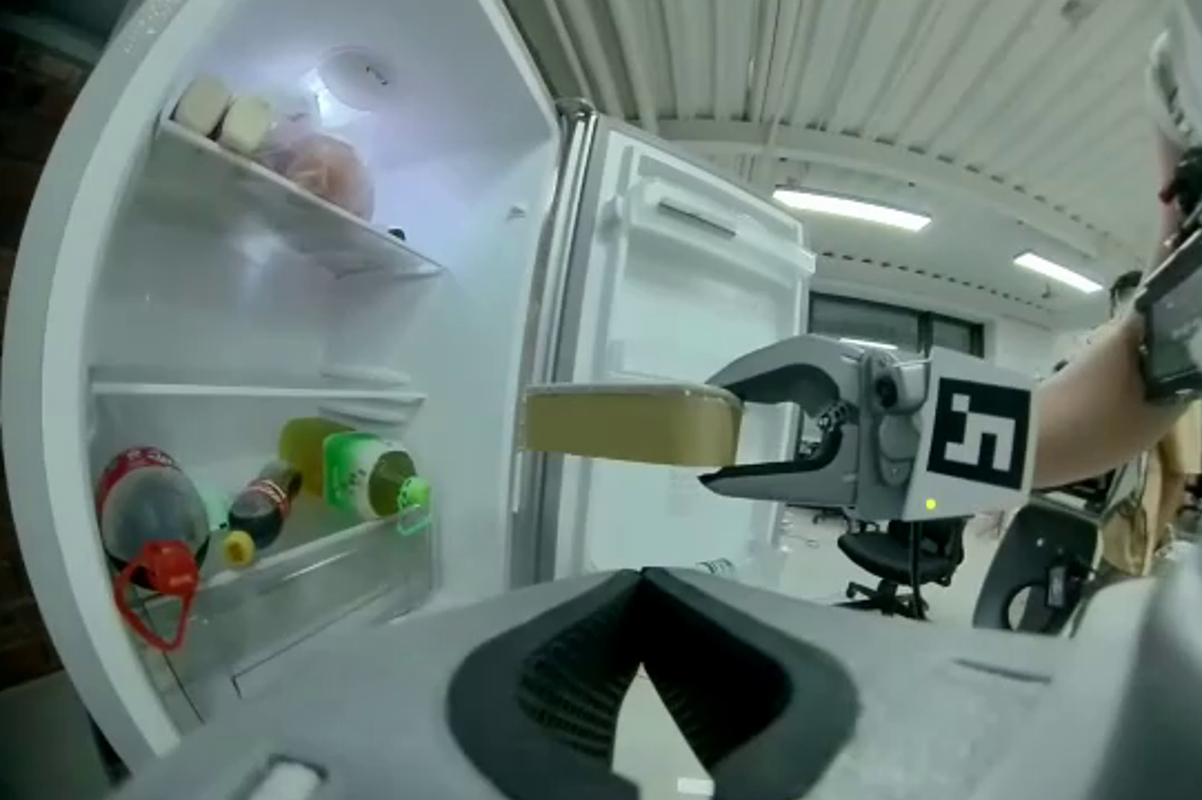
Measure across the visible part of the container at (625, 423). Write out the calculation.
Physical size ≈ 4.6 cm
Edge pixels: (628, 460), (634, 381)
Size in the image = √((634 - 628)² + (460 - 381)²) = 79 px
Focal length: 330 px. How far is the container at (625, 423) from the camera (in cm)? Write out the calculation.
Distance from the camera = focal length · physical size / size in the image = 330 · 4.6 / 79 = 19.2 cm
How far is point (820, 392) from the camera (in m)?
0.21
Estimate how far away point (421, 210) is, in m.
0.43
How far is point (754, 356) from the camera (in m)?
0.21
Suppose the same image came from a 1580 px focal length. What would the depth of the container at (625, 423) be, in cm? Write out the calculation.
Distance from the camera = focal length · physical size / size in the image = 1580 · 4.6 / 79 = 92.0 cm
